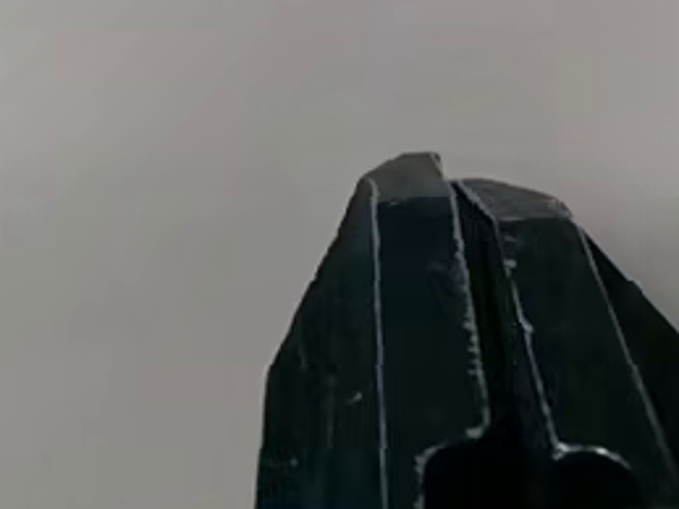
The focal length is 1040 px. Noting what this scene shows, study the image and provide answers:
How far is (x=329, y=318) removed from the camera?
7.2 centimetres

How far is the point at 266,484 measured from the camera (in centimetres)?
6.7

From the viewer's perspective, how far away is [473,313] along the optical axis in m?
0.070

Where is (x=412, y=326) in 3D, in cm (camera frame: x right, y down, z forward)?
(0.5, 0.5, 6.9)

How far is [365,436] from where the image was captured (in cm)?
6.3

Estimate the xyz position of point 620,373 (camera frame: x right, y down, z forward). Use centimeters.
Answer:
(1.8, 0.8, 6.7)

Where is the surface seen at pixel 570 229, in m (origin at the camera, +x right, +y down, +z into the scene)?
(0.017, -0.002, 0.077)

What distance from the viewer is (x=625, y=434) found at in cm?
6.4

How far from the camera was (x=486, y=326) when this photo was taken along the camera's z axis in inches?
2.77

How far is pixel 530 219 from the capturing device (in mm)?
77

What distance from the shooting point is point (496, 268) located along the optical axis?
74 mm

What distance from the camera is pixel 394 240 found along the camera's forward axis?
2.97 inches
